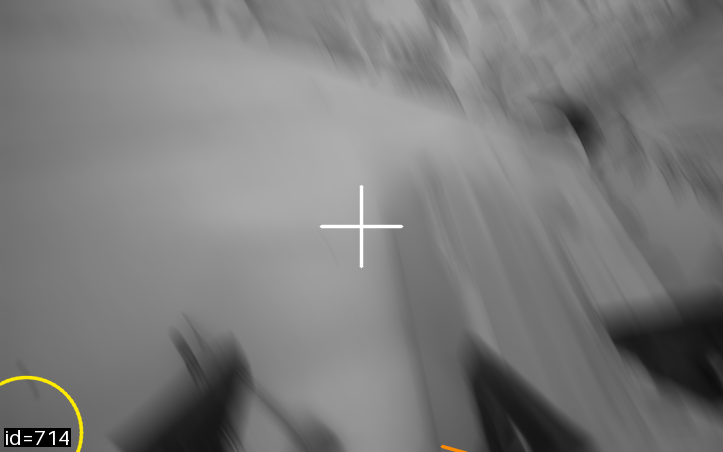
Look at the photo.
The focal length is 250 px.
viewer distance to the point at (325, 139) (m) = 0.295
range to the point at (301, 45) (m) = 0.395
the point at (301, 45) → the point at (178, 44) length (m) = 0.180
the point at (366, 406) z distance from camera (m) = 0.183
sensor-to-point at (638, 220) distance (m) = 0.540
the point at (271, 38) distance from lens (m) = 0.373
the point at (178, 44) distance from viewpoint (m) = 0.271
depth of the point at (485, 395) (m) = 0.083
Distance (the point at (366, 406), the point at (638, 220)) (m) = 0.704
